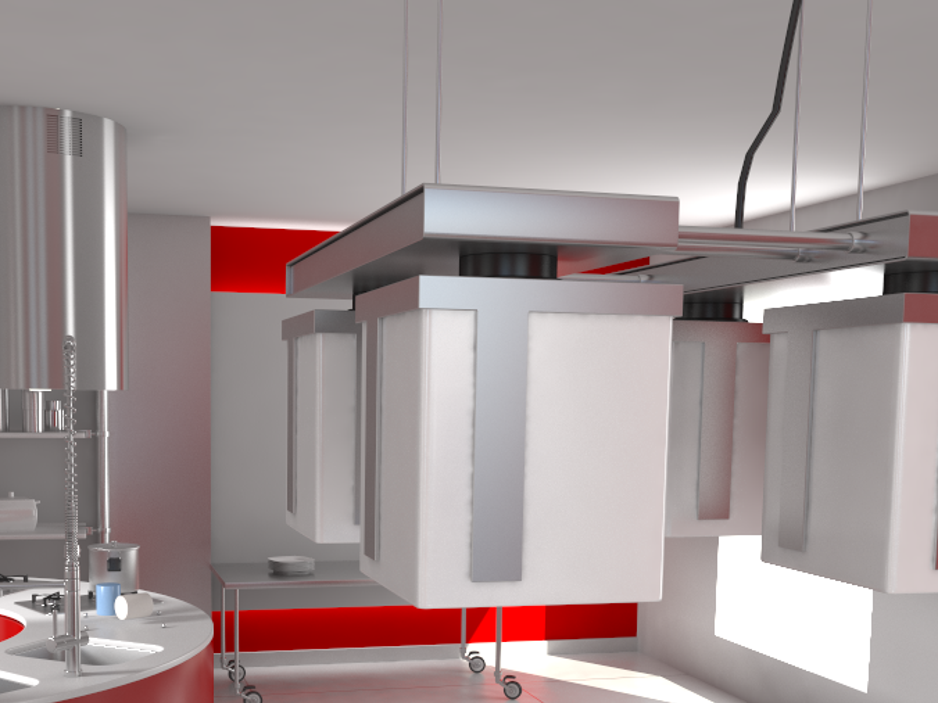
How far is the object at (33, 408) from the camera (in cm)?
623.0
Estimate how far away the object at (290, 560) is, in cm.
664.8
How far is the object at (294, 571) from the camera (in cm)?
665.3
